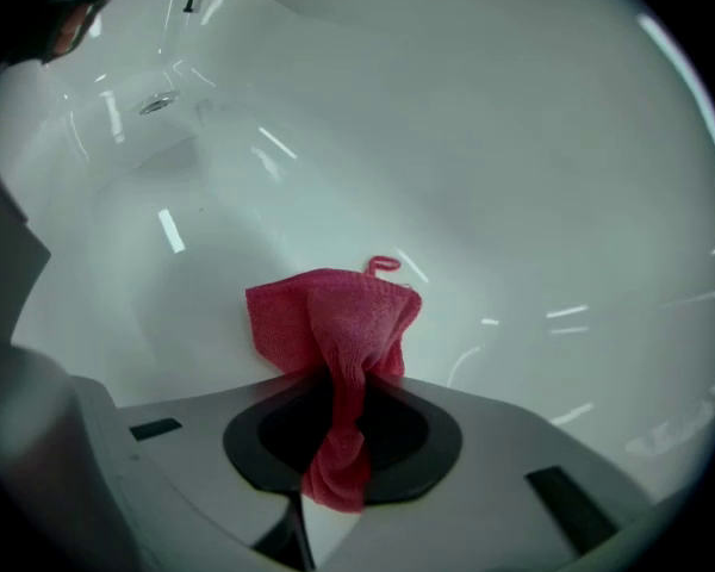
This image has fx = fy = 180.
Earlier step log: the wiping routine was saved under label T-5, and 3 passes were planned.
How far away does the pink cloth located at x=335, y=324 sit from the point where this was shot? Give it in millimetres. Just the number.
95

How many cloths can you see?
There is one cloth.

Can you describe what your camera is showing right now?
A gripper is holding a pinkish-red cloth with a hanging loop over a glossy white curved basin with a small metal fitting in the upper left.

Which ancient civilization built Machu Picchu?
Machu Picchu was built by the Inca civilization.

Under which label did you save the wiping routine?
The wiping routine was saved under label T-5.

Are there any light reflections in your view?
Yes, bright streaks of reflected light show on the glossy white surface.

